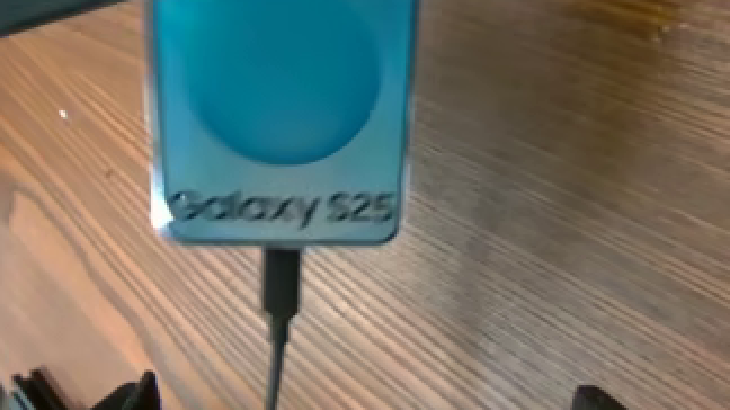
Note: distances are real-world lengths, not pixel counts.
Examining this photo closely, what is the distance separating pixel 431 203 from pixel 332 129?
0.09 m

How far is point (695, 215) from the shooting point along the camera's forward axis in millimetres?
201

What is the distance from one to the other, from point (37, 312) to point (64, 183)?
0.11 metres

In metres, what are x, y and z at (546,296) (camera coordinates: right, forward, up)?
(0.058, 0.237, -0.029)

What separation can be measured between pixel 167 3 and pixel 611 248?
0.471 ft

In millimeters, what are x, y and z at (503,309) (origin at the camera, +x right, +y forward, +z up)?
(47, 250, -35)

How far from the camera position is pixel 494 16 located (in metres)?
0.24

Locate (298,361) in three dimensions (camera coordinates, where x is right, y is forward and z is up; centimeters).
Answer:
(-2.9, 32.8, -6.8)

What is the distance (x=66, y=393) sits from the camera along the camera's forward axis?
1.658ft

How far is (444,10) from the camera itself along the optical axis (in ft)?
0.82

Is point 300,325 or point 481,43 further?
point 300,325

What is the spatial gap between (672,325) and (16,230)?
1.535 ft

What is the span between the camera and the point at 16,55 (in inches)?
19.52

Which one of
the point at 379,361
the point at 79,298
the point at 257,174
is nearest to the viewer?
the point at 257,174

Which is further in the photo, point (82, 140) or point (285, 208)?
point (82, 140)

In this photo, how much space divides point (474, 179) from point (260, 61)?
0.10 meters

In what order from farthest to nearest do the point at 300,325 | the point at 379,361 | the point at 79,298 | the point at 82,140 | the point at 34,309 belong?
the point at 34,309 > the point at 79,298 > the point at 82,140 > the point at 300,325 > the point at 379,361

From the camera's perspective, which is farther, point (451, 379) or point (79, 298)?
point (79, 298)

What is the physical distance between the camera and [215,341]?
1.219 feet

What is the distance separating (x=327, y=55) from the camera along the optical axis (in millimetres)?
177

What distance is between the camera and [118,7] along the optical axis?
39.5 cm

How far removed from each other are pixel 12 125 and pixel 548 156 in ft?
1.39

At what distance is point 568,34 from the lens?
0.22 meters
